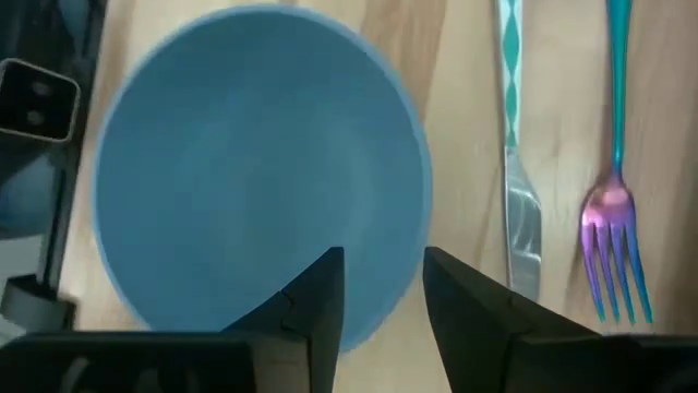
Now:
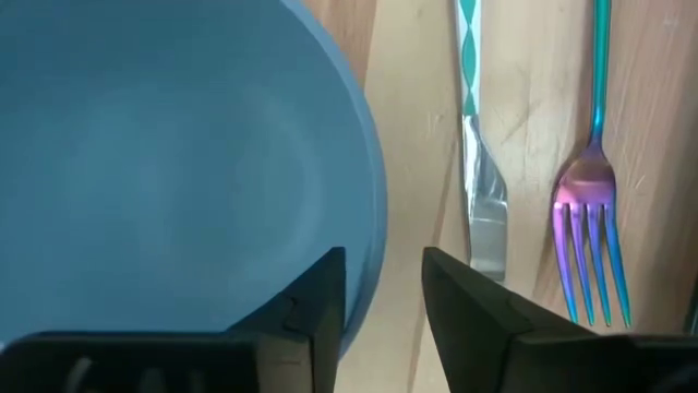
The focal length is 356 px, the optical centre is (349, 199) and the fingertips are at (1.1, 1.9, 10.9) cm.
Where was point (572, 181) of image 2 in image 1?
[596, 204]
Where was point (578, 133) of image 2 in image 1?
[601, 164]
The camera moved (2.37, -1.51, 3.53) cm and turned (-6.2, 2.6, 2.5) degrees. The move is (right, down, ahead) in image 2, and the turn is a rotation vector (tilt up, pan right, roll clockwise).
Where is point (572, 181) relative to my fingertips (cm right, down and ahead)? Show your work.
Match in image 1: (596, 204)
Lens distortion: small
With the camera's turn undone = (596, 204) rotated by (6.2, -2.6, -2.5) degrees = (573, 156)
Parallax in y = 156 − 181 = -25 px
Pixels from centre = 156 − 199 = -43 px
Depth = (focal length × move down − pixels from centre × move ahead) ÷ parallax = (356 × (-1.51) − (-43) × 3.53) ÷ (-25) = (-537.56 − (-151.79)) ÷ (-25) = -385.77 ÷ (-25) = 15.4 cm
Right of the camera = (x − centre x) × depth ÷ focal length = (572 − 349) × 15.4 ÷ 356 = 9.6 cm
Down from the camera = (y − centre y) × depth ÷ focal length = (181 − 199) × 15.4 ÷ 356 = -0.8 cm
Offset = (right, down, depth) − fingertips = (9.6, -0.8, 15.4) − (1.1, 1.9, 10.9) = (8.5, -2.7, 4.5) cm
Would closing now pinch that exact spot? no
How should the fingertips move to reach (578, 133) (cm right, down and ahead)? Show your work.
Match in image 1: (601, 164)
Lens distortion: small
With the camera's turn undone = (601, 164) rotated by (6.2, -2.6, -2.5) degrees = (579, 116)
Parallax in y = 116 − 133 = -17 px
Pixels from centre = 116 − 199 = -83 px
Depth = (focal length × move down − pixels from centre × move ahead) ÷ parallax = (356 × (-1.51) − (-83) × 3.53) ÷ (-17) = (-537.56 − (-292.99)) ÷ (-17) = -244.57 ÷ (-17) = 14.4 cm
Right of the camera = (x − centre x) × depth ÷ focal length = (578 − 349) × 14.4 ÷ 356 = 9.3 cm
Down from the camera = (y − centre y) × depth ÷ focal length = (133 − 199) × 14.4 ÷ 356 = -2.7 cm
Offset = (right, down, depth) − fingertips = (9.3, -2.7, 14.4) − (1.1, 1.9, 10.9) = (8.2, -4.6, 3.5) cm
Would closing now pinch that exact spot? no
